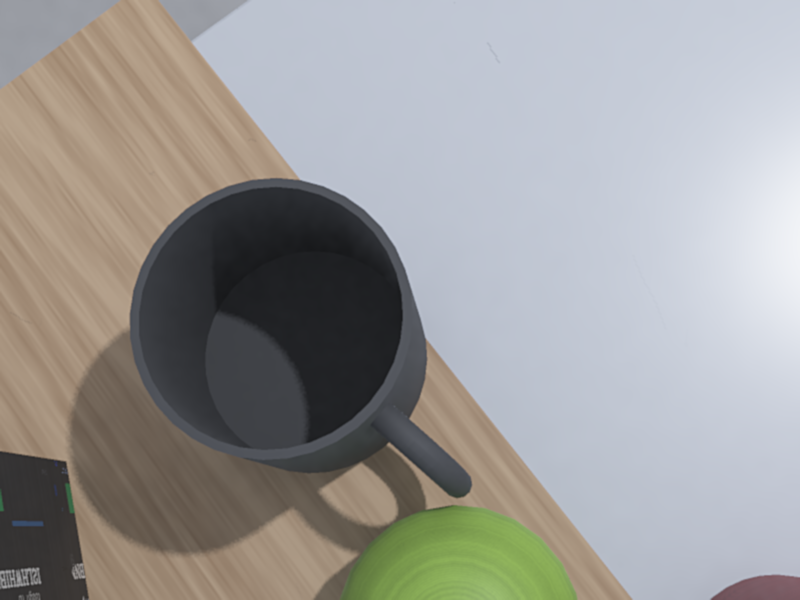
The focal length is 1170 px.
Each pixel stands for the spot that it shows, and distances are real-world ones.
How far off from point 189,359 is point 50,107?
13.5 centimetres

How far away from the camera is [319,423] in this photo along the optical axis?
45.0 centimetres

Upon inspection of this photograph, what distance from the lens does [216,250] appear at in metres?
0.417

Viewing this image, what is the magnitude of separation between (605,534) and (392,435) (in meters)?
0.115

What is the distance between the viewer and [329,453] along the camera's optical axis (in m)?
0.380

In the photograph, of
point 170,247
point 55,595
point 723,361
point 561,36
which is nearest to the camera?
point 170,247

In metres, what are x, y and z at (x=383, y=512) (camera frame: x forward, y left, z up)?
(0.446, 0.006, -0.081)

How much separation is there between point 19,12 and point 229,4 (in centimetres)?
17.9

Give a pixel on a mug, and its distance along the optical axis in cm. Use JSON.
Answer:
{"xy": [285, 332], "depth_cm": 45.8}

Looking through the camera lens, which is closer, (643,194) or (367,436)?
(367,436)

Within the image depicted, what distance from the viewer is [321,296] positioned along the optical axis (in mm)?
460

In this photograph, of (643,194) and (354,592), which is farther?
(643,194)

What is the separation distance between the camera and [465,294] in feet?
1.511

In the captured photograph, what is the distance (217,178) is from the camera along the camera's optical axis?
0.476m

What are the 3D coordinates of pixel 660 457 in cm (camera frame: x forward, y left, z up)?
(44.3, -9.9, -6.0)

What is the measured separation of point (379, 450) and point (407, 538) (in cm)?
7.1

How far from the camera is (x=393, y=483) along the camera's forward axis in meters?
0.448

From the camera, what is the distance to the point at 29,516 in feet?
1.336
